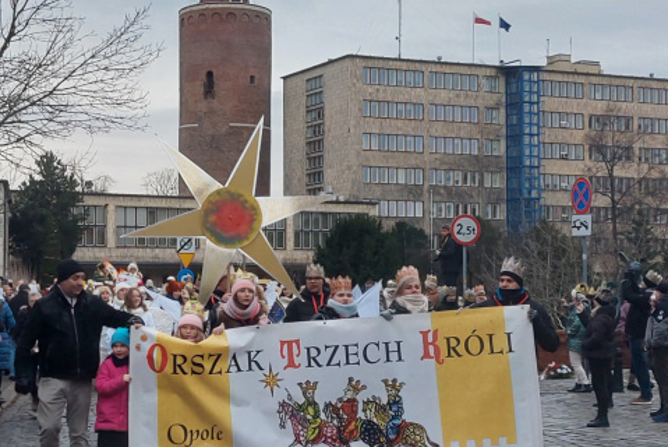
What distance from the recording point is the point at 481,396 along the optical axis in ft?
37.8

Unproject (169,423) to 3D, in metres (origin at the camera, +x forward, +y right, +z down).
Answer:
(11.44, -1.42, 1.72)

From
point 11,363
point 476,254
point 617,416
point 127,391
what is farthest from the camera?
point 476,254

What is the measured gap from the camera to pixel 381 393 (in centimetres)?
1159

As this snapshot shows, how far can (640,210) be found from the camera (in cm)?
5188

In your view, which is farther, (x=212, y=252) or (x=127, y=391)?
(x=212, y=252)

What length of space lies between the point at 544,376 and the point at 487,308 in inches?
658

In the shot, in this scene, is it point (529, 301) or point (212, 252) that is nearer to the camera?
point (529, 301)

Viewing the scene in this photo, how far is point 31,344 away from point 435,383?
355 centimetres

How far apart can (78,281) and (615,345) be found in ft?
30.4

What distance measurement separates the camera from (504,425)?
11.4m

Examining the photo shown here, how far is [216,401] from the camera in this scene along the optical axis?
11.6 m

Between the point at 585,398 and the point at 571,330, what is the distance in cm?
238

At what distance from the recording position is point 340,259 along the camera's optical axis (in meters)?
79.7

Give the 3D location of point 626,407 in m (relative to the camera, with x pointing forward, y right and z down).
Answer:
(20.90, 4.57, 2.86)

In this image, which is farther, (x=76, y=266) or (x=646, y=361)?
(x=646, y=361)

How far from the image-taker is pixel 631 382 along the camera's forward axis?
965 inches

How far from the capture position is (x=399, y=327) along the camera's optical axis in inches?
464

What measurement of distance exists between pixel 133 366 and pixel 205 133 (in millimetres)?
68499

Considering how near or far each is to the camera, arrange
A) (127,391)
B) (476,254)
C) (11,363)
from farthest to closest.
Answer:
(476,254)
(11,363)
(127,391)

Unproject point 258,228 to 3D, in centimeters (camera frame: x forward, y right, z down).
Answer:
(1918, -109, 7)

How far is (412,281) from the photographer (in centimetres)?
1243

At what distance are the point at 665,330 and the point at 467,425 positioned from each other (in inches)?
312
